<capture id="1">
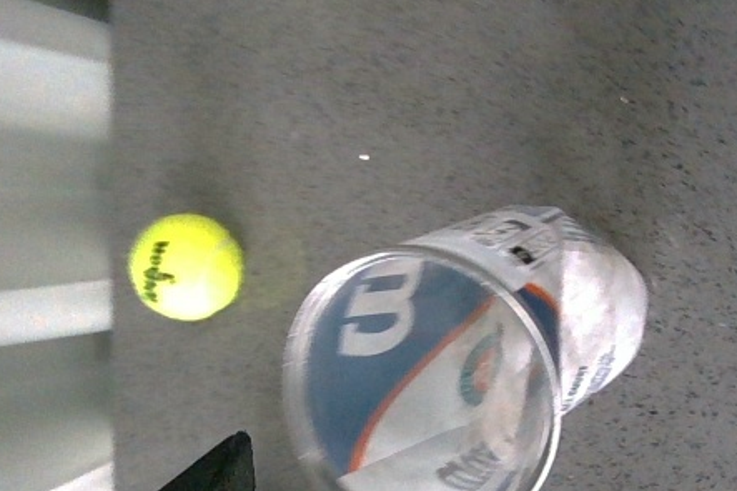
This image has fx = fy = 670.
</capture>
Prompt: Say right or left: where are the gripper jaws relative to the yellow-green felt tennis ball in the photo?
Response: right

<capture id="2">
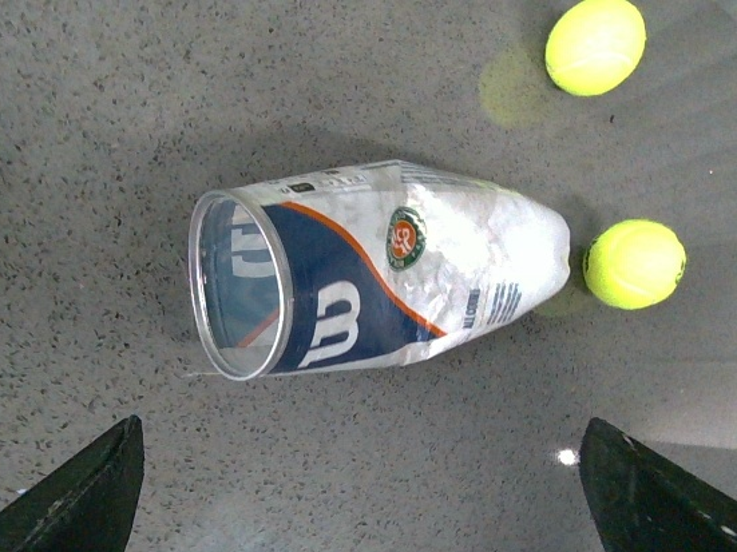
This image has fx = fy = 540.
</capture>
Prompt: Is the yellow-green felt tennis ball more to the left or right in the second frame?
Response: right

